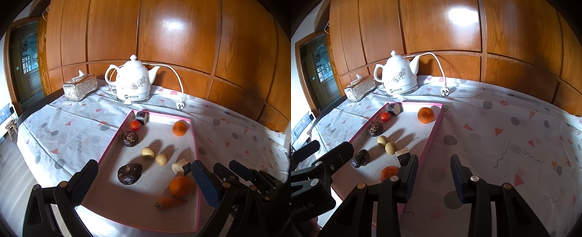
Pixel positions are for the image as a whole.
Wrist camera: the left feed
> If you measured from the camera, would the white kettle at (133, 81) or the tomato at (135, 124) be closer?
The tomato
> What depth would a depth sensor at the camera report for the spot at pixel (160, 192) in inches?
Approximately 6.9 inches
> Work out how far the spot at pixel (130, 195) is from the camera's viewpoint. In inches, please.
Approximately 6.7 inches
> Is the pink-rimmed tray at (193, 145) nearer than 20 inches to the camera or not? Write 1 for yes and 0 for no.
1
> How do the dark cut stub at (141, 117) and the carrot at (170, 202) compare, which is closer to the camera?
The carrot
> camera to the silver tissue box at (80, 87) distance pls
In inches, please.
Approximately 17.4 inches
